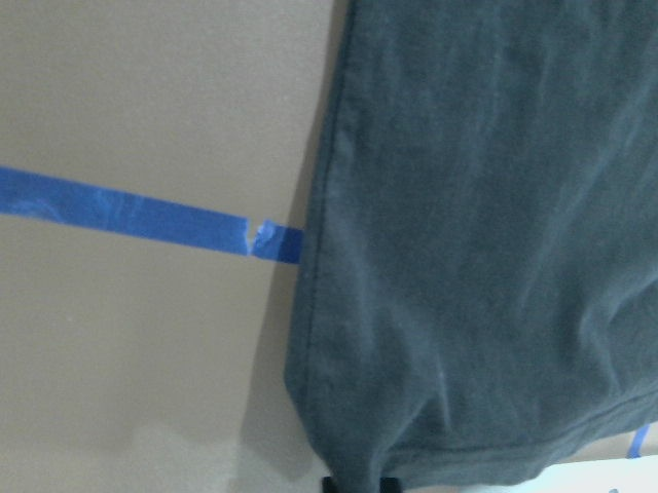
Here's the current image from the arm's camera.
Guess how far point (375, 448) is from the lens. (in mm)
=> roughly 144 mm
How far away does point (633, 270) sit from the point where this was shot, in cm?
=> roughly 19.7 cm
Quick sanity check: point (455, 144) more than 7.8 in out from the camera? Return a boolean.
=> false
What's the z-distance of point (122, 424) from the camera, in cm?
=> roughly 12.8 cm
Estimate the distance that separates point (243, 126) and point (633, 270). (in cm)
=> roughly 17.2 cm
